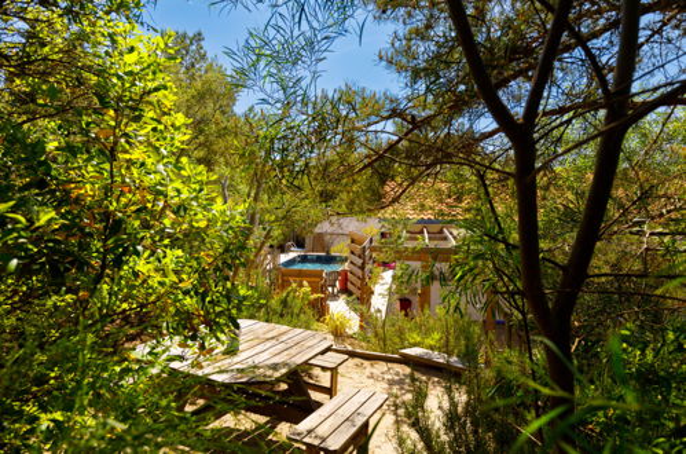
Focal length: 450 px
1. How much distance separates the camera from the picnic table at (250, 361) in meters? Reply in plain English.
3.72 m, roughly.
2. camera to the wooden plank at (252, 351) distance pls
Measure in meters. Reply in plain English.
Roughly 3.96 m.
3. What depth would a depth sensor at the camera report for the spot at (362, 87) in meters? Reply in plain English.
It's roughly 2.60 m from the lens.
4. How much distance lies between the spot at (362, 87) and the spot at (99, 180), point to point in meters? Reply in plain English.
Roughly 1.45 m.
